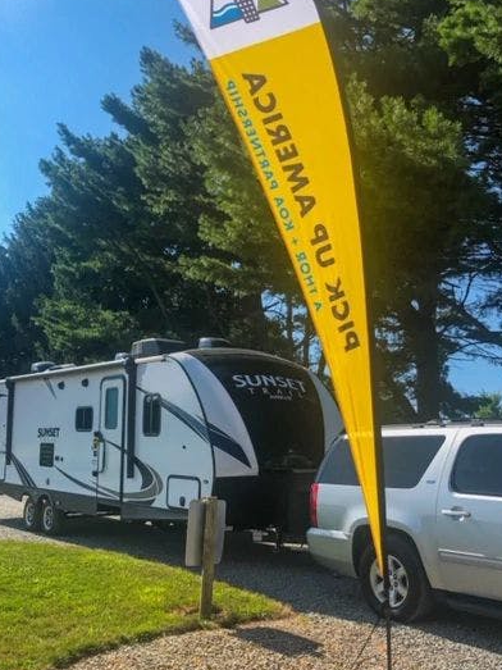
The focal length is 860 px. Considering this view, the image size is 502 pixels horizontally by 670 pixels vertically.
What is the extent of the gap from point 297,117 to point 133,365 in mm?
7830

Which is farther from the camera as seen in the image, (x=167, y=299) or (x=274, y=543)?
(x=167, y=299)

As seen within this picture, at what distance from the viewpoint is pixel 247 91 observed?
16.7 feet

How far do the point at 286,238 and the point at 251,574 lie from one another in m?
6.28

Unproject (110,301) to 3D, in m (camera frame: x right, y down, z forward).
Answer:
(-4.19, -1.00, 25.67)

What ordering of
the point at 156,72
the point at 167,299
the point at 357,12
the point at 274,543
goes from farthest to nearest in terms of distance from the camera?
1. the point at 167,299
2. the point at 156,72
3. the point at 357,12
4. the point at 274,543

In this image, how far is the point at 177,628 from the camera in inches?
278

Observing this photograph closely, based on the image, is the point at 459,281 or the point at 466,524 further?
the point at 459,281

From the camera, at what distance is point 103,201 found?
2442 cm

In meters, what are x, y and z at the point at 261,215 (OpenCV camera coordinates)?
(0.18, -2.01, 14.39)

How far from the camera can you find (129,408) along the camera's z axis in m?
12.4

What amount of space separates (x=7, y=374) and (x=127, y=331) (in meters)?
13.2

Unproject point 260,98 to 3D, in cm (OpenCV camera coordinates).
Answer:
(6, -140, 505)

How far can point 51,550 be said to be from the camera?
36.9ft

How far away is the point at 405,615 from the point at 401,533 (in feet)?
2.31

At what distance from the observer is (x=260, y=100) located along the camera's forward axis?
5.05 m

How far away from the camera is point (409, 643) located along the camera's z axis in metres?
6.87

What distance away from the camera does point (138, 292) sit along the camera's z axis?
24880 mm

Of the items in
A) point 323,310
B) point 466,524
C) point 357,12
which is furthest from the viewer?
point 357,12

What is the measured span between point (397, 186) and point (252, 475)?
4965 millimetres

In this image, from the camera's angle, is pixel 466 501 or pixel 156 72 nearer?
pixel 466 501

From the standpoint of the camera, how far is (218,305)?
2340 centimetres

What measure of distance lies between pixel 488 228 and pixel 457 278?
209 centimetres
